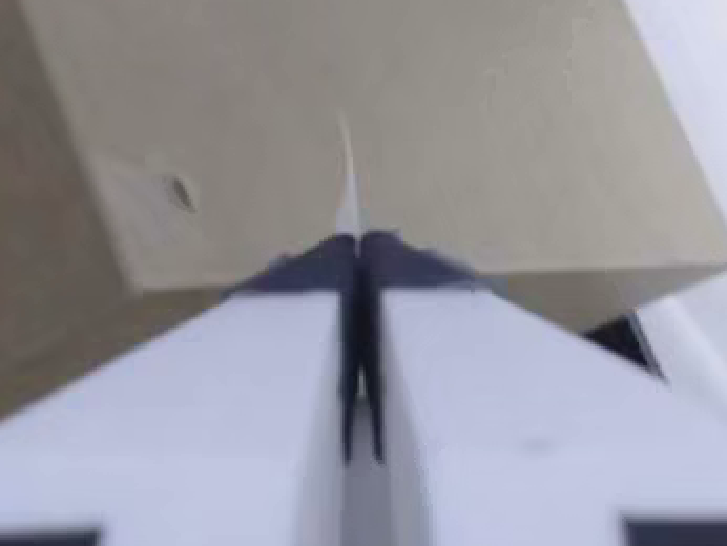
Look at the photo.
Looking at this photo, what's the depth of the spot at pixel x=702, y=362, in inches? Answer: approximately 34.4 inches
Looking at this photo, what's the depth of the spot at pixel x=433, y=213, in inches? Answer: approximately 11.3 inches
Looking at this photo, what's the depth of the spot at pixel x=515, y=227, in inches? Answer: approximately 12.8 inches
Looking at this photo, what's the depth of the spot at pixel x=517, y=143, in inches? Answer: approximately 14.0 inches
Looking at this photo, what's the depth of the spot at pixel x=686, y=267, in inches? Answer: approximately 18.2 inches
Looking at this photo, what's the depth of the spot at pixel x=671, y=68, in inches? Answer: approximately 30.7 inches
